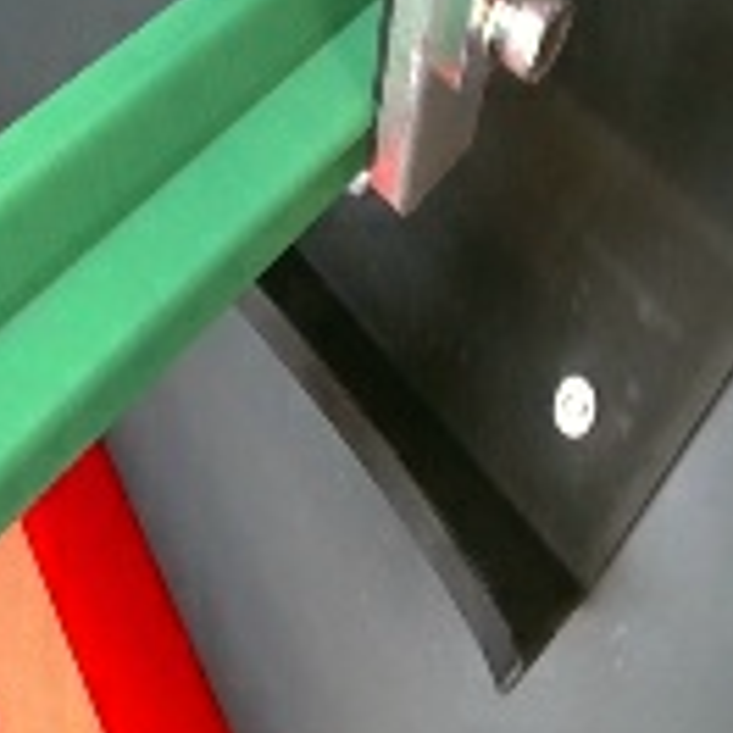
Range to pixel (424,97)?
About 12.5 cm.
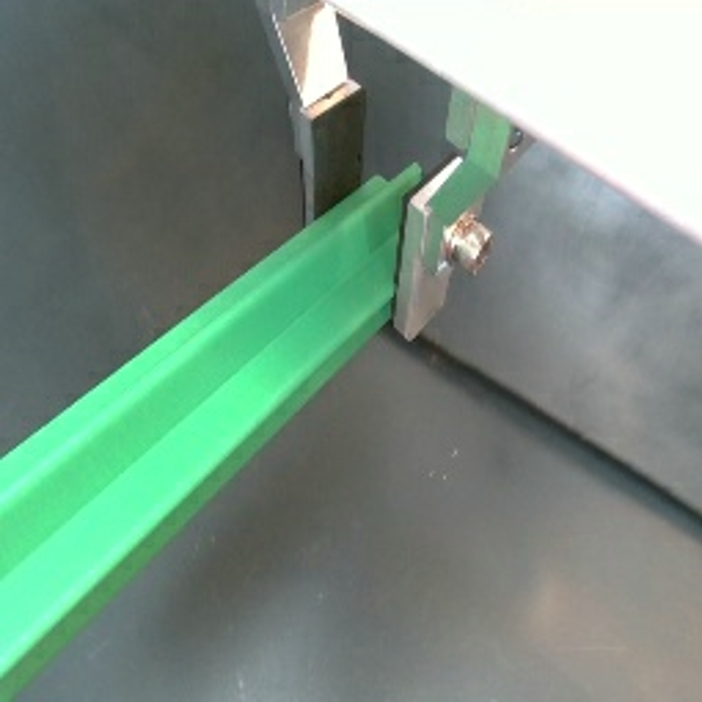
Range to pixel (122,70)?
About 22.0 cm.
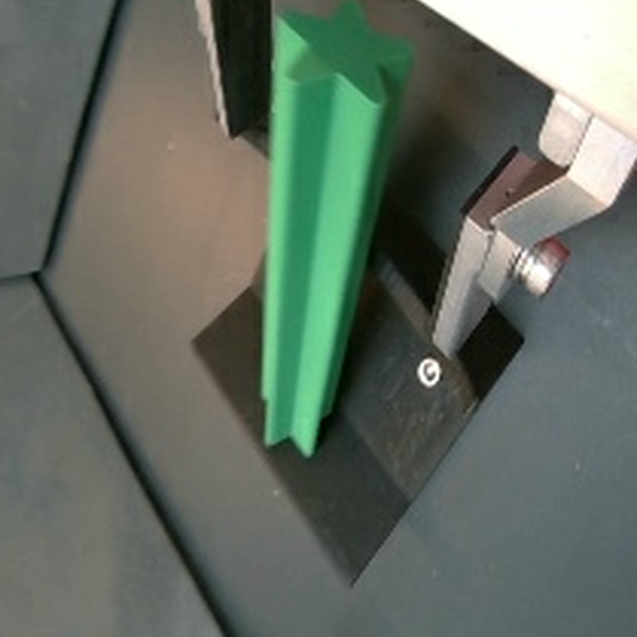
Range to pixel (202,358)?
About 24.6 cm.
